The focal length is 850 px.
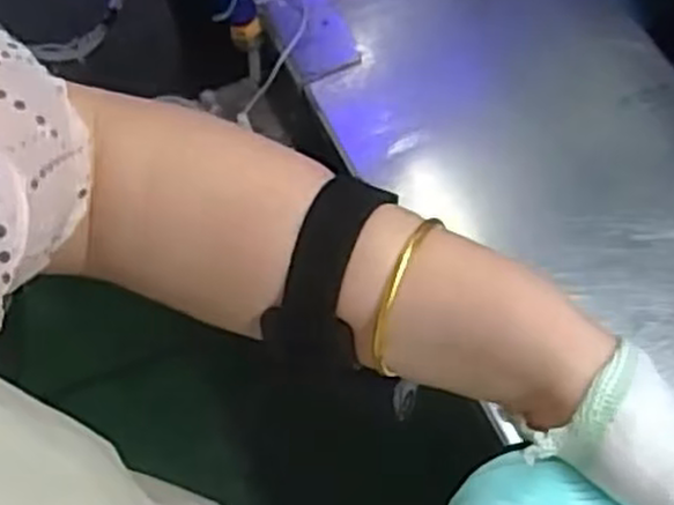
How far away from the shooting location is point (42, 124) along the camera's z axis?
298 millimetres

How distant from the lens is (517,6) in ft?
2.098

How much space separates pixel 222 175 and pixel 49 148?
57 mm

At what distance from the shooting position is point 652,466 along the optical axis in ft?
0.832

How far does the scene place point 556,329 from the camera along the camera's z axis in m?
0.278

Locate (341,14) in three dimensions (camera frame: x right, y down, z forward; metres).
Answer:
(0.007, -0.175, 0.671)

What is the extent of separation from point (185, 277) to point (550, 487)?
0.156 m

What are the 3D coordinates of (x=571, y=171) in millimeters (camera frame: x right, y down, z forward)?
(156, -53, 562)

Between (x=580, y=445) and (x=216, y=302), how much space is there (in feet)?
0.487

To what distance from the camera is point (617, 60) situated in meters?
0.602

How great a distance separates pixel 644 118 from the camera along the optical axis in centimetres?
57.8

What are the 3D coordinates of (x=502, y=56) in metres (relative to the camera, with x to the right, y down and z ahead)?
(0.120, -0.139, 0.622)

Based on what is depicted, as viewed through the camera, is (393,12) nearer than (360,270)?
No

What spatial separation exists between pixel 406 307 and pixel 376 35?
400mm

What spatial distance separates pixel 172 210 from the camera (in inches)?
12.63

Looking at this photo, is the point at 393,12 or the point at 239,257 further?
the point at 393,12

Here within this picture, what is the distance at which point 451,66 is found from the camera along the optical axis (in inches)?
24.71

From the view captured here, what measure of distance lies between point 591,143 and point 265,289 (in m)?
0.331

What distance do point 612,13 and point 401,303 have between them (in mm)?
412

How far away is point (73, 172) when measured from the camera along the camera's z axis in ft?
1.019
